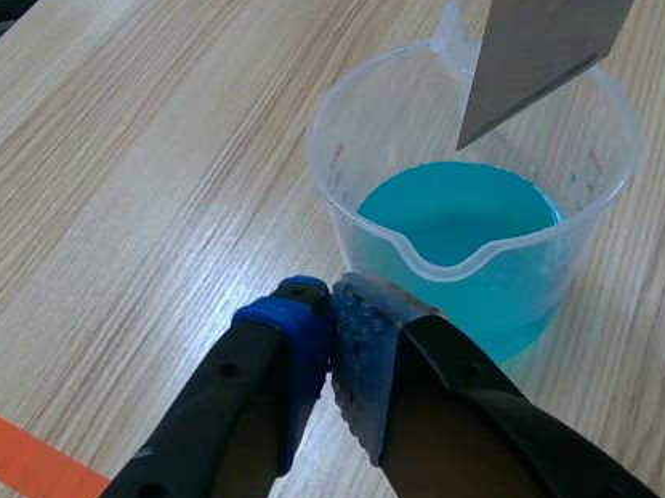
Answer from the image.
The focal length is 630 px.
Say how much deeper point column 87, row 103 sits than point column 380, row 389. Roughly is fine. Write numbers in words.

Two hundred forty-eight millimetres

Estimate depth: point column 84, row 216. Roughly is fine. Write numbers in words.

Three hundred four millimetres

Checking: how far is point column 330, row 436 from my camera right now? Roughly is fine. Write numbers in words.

Two hundred twenty-eight millimetres

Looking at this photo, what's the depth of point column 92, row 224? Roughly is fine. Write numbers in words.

Three hundred one millimetres

